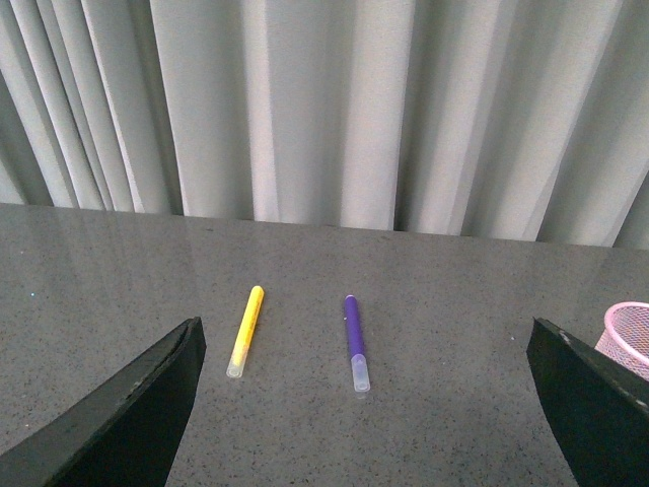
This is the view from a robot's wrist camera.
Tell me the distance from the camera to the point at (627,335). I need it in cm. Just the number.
36.5
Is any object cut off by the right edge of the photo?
Yes, one is.
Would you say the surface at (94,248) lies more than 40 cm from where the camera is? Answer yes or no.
yes
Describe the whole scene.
A yellow marker and a purple marker lie apart on a dark grey speckled surface, with a pale curtain hanging behind. A pink basket-like container is partly visible at the right edge. Two dark gripper fingers reach in from the lower left and lower right, holding nothing.
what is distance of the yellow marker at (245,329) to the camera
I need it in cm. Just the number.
43.8
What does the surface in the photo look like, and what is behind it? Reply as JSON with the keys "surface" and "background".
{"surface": "dark grey and speckled", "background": "pale grey curtain"}
